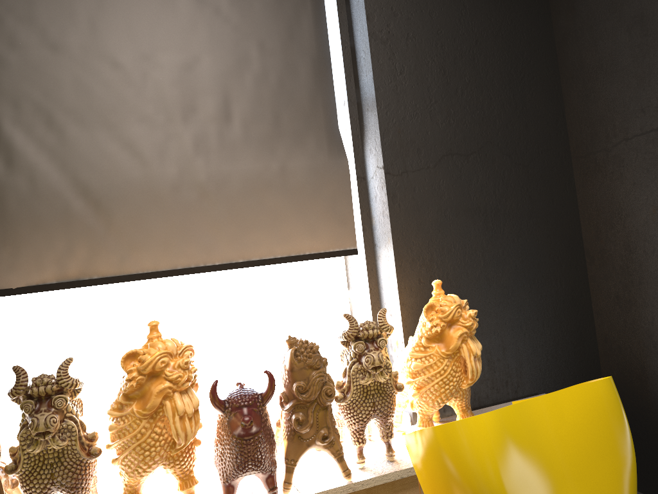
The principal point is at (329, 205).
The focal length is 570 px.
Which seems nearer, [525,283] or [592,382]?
[592,382]

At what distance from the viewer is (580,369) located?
114 inches

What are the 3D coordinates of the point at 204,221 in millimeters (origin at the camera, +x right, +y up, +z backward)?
(-556, -71, -2541)

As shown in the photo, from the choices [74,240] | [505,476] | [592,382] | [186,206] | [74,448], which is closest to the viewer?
[505,476]

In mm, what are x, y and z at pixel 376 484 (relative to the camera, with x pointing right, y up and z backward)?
(169, -984, -2012)

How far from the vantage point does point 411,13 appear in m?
2.77

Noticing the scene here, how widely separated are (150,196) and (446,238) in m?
1.37

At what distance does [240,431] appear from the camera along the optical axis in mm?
1822

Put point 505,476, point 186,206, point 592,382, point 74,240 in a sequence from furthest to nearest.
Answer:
1. point 186,206
2. point 74,240
3. point 592,382
4. point 505,476

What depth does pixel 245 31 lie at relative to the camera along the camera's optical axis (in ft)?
8.87

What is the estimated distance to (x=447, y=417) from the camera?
101 inches

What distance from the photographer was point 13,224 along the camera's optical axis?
225 centimetres

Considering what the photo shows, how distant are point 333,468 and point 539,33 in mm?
2376

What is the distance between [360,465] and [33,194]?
5.46 ft

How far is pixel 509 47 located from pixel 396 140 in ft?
2.82

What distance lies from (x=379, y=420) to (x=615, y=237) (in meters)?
1.54

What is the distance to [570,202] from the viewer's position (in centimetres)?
299

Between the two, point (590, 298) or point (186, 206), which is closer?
point (186, 206)

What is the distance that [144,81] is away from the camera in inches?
99.2

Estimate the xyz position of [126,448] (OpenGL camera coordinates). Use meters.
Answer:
(-0.62, -0.74, -1.75)

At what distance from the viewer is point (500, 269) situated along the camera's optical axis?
2.80 metres

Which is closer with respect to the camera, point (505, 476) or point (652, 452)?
point (505, 476)

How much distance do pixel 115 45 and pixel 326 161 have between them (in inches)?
42.6
